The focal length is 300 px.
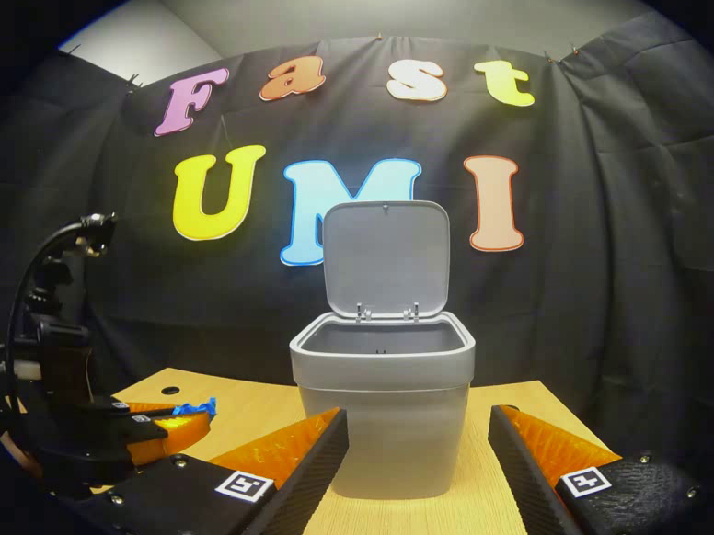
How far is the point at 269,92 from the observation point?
733 mm

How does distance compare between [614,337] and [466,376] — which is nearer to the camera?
[466,376]

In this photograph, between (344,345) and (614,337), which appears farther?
(614,337)

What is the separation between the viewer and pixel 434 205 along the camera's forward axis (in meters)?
0.406

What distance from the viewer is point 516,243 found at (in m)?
0.681

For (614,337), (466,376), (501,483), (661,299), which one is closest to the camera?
(466,376)

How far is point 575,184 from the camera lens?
65.0 centimetres

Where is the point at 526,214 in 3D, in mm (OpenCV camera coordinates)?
(444, -171, 678)

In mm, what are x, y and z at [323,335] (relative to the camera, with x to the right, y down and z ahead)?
(-50, 108, 408)

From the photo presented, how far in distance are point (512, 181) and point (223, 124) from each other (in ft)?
2.870

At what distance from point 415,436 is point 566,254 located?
0.701m

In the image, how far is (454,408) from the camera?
0.250 meters

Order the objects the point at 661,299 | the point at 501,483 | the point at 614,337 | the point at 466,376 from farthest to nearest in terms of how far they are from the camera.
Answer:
the point at 614,337, the point at 661,299, the point at 501,483, the point at 466,376

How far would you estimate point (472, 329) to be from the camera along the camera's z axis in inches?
27.19

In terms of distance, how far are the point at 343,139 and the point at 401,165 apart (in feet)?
0.582

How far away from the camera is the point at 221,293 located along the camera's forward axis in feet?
2.395

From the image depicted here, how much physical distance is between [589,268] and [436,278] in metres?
0.580

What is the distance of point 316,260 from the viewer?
2.274 feet

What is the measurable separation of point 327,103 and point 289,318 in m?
0.672

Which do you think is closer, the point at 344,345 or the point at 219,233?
the point at 344,345

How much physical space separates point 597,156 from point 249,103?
3.600 ft

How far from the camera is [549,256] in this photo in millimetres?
669

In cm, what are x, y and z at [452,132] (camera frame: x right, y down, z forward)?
(23.4, -41.9, 68.4)
